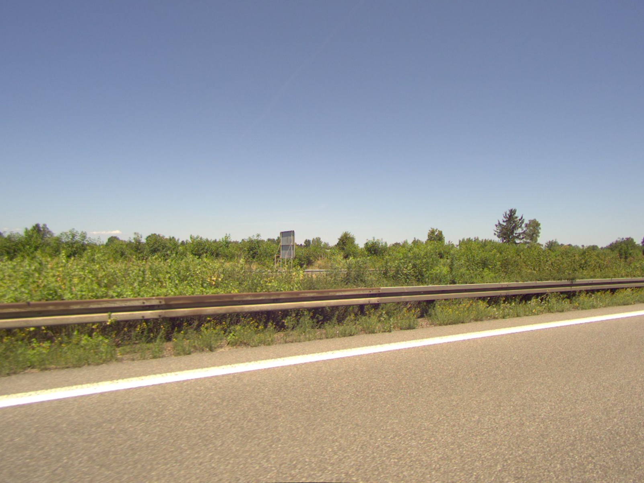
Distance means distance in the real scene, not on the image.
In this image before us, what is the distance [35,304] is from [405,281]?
6.63 m

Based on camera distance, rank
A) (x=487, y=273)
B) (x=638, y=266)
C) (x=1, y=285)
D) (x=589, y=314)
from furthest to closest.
(x=638, y=266) > (x=487, y=273) > (x=589, y=314) > (x=1, y=285)

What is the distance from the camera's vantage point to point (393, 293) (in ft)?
26.1

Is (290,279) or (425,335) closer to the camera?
(425,335)

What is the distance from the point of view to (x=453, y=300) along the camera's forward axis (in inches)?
367

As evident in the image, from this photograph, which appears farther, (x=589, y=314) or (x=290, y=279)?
(x=589, y=314)

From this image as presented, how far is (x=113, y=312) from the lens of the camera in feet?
17.3

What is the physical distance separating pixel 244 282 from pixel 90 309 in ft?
8.67

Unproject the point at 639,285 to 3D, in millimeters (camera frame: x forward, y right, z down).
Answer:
(13396, 10508, 1396)

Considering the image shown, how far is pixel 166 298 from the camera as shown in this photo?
5.65 meters

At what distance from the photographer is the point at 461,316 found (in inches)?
322

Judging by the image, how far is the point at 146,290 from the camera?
5.72 meters

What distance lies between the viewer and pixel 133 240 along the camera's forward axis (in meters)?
31.8

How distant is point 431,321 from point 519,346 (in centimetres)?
197

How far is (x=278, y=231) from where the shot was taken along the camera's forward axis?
1245 inches

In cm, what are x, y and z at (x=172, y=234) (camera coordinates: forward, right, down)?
(3440, -1314, -56)

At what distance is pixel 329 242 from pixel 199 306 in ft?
119

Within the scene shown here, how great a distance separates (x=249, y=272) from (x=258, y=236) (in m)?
29.5

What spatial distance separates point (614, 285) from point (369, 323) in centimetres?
1052

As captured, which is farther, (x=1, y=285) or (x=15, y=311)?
(x=1, y=285)

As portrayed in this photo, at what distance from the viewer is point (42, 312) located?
493cm

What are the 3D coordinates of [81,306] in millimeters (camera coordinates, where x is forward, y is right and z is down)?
(5078, -3136, 810)

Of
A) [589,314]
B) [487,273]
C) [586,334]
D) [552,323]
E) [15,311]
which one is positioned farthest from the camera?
[487,273]
